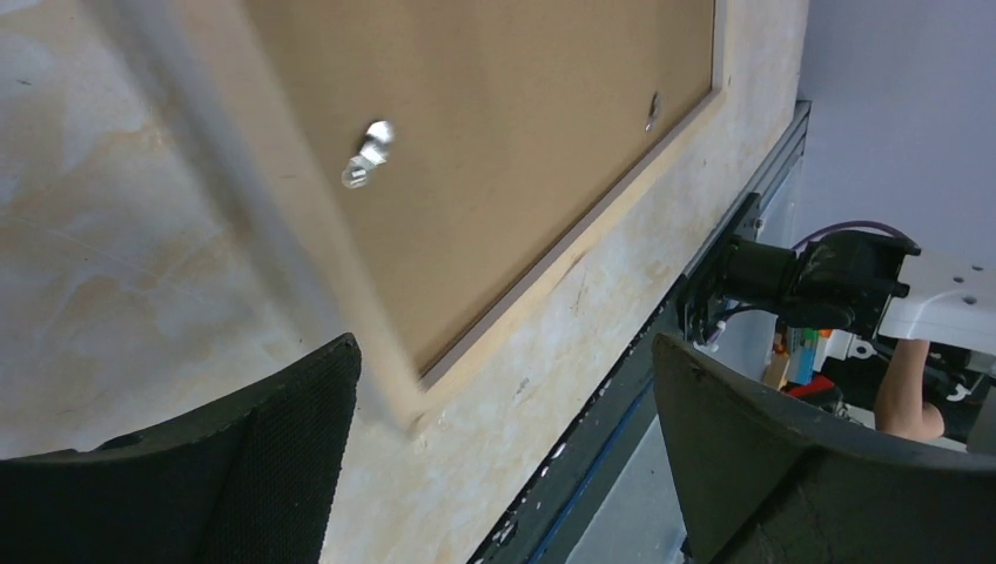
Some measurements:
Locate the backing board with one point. <493, 129>
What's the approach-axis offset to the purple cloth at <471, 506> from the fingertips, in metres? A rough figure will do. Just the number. no purple cloth in this image
